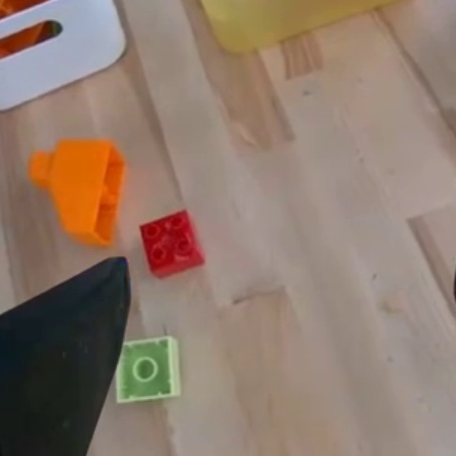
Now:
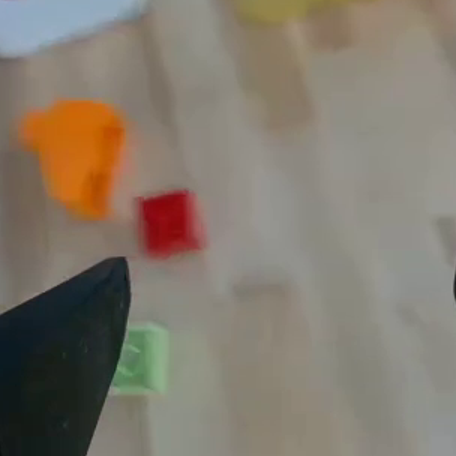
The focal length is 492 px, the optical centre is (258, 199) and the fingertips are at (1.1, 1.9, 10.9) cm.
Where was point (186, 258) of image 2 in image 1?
[189, 274]
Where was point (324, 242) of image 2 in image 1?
[311, 249]
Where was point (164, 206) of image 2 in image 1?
[165, 228]
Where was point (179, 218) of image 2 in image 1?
[179, 238]
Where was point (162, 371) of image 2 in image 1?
[176, 377]
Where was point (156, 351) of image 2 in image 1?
[170, 360]
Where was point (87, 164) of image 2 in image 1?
[91, 197]
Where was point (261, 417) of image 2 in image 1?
[269, 412]
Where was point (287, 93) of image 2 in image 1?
[266, 116]
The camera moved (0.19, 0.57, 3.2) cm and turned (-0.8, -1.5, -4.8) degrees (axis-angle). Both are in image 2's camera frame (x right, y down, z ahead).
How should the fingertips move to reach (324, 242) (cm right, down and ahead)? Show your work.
Match in image 1: (311, 249)
Lens distortion: small
Corrected for the turn = (311, 249) rotated by (0.8, 1.5, 4.8) degrees = (320, 247)
Disparity in y = 247 - 242 = 5 px, too small to triangulate
Depth ≈ 27.7 cm
Right of the camera = (x - centre x) × depth / focal length = (324 - 258) × 27.7 / 492 = 3.7 cm
Down from the camera = (y - centre y) × depth / focal length = (242 - 199) × 27.7 / 492 = 2.4 cm
Offset = (right, down, depth) - fingertips = (3.7, 2.4, 27.7) - (1.1, 1.9, 10.9) = (2.6, 0.5, 16.8) cm
Between the fingers? no
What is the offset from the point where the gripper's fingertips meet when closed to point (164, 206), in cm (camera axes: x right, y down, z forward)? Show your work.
Match in image 1: (165, 228)
Lens distortion: small, but there's too little parallax to triangulate reliably
Depth ≈ 27.2 cm
Right of the camera = (x - centre x) × depth / focal length = (164 - 258) × 27.2 / 492 = -5.2 cm
Down from the camera = (y - centre y) × depth / focal length = (206 - 199) × 27.2 / 492 = 0.4 cm
Offset = (right, down, depth) - fingertips = (-5.2, 0.4, 27.2) - (1.1, 1.9, 10.9) = (-6.3, -1.5, 16.3) cm
Between the fingers? no
